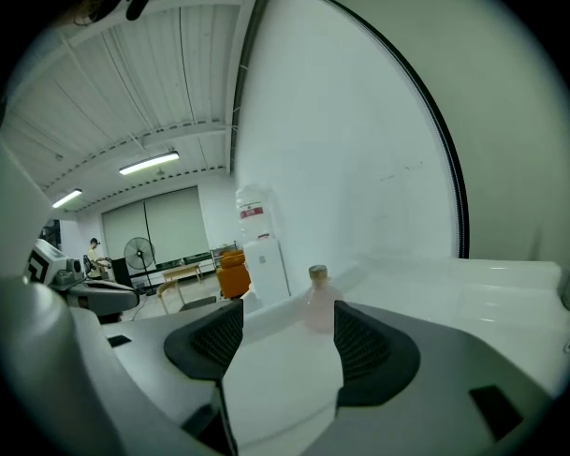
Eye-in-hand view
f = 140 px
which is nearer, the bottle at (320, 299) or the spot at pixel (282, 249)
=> bottle at (320, 299)
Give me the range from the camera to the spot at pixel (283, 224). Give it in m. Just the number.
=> 0.99
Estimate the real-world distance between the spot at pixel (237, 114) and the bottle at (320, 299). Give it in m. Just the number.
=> 2.72
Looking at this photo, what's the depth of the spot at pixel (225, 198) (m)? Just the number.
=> 3.78
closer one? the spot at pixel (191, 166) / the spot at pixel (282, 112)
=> spot at pixel (282, 112)
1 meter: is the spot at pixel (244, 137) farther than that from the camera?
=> yes
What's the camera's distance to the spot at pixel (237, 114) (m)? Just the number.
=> 1.89
